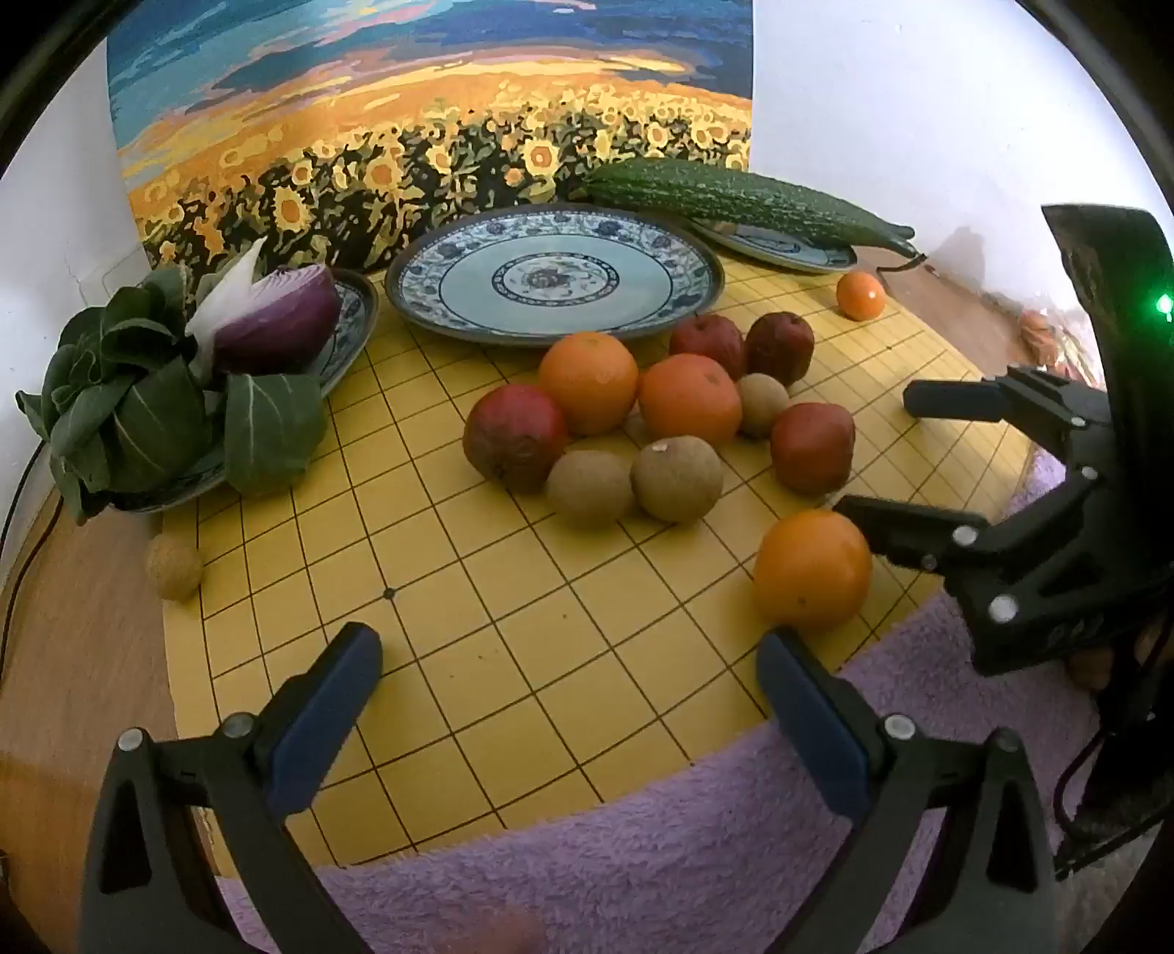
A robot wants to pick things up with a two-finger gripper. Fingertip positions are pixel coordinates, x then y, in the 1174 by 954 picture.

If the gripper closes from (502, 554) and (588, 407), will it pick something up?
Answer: No

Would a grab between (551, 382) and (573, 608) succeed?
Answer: No

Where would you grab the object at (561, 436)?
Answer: [[459, 445], [729, 531]]

